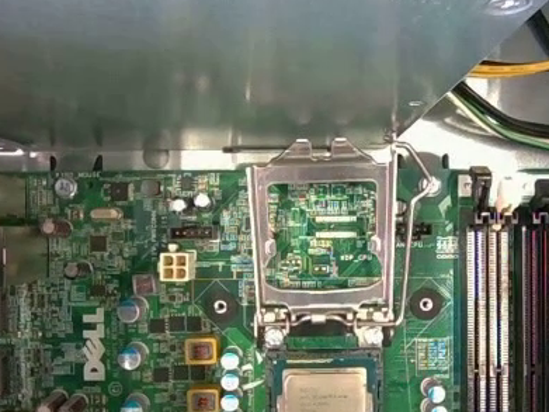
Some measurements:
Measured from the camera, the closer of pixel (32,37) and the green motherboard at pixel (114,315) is pixel (32,37).
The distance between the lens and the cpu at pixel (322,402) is 19 centimetres.
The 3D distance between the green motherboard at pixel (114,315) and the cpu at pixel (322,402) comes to 8 centimetres.
